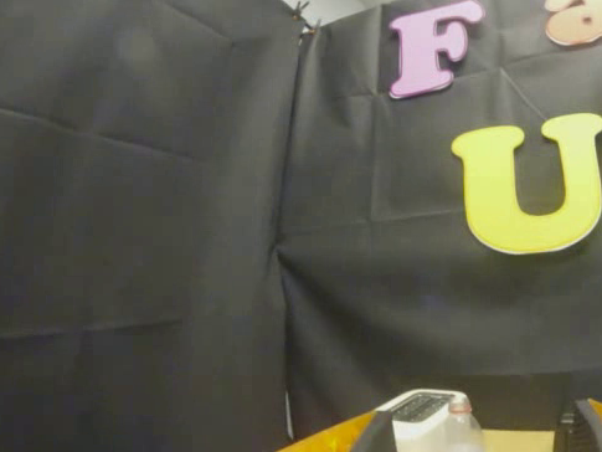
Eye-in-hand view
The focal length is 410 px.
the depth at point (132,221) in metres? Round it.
0.85 m

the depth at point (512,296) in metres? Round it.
0.72 m

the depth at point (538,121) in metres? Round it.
0.77 m

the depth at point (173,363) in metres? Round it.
0.82 m

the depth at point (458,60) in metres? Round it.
0.97 m

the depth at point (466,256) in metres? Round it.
0.80 m

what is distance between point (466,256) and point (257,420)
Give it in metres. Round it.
0.70 m

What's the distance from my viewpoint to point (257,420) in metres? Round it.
0.91 m

